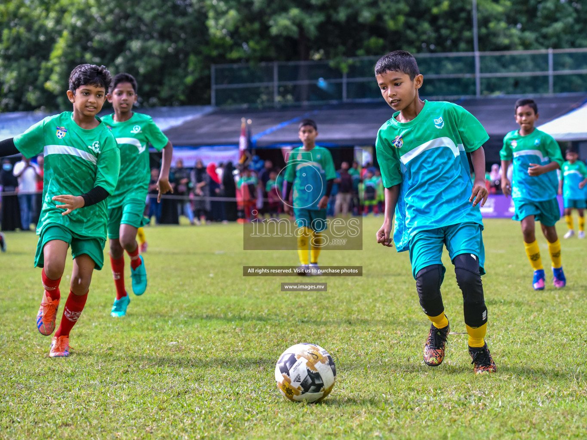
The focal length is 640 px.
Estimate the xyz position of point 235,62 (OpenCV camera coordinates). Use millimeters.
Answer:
(-2744, -7474, 30152)

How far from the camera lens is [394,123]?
417 cm

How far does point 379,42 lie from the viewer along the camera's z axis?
93.1ft

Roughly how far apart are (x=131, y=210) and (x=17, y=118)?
85.4ft

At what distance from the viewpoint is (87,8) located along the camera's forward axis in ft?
96.2

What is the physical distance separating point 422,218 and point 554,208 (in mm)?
4035

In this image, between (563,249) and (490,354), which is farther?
(563,249)

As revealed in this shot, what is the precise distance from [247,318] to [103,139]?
87.3 inches

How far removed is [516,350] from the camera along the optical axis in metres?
4.45

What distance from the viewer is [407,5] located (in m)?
27.6

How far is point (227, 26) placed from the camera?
26.5 metres

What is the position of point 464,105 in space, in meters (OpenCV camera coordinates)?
(6.83, -4.57, 25.29)

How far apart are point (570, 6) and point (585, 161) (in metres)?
9.64

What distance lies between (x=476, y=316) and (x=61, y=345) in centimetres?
301

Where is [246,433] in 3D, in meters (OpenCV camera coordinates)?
(-0.22, 1.02, 3.04)

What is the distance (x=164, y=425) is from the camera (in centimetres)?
320

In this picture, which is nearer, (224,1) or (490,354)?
(490,354)

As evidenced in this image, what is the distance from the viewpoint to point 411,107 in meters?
4.13

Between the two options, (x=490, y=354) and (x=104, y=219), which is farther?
(x=104, y=219)

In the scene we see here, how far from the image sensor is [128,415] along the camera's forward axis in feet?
11.0

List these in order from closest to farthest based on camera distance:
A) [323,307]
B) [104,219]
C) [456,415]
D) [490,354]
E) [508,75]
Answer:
[456,415] → [490,354] → [104,219] → [323,307] → [508,75]

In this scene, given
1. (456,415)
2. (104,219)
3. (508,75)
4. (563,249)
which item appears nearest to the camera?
(456,415)

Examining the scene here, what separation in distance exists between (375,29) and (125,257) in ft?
68.2
